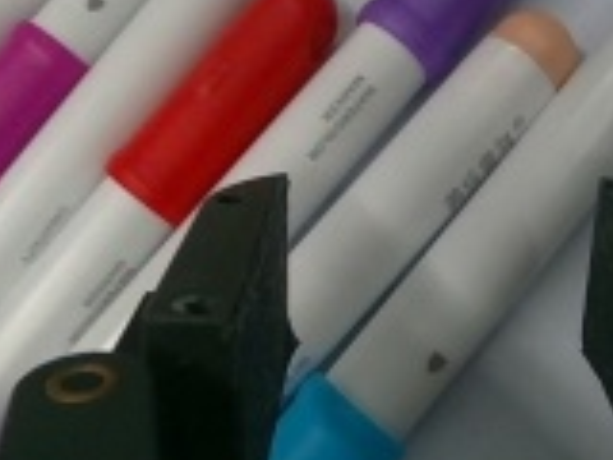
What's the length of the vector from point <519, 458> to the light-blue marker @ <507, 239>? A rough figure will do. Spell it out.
Thirty-three millimetres

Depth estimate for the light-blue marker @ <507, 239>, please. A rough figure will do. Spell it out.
One hundred twenty-one millimetres

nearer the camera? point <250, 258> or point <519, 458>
Point <250, 258>

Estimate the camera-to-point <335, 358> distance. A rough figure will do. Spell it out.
One hundred twenty-nine millimetres

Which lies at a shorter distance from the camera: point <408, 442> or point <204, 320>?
Point <204, 320>

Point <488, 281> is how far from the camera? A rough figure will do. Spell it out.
One hundred twenty-one millimetres

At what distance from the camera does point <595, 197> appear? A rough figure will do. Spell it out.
One hundred twenty-four millimetres

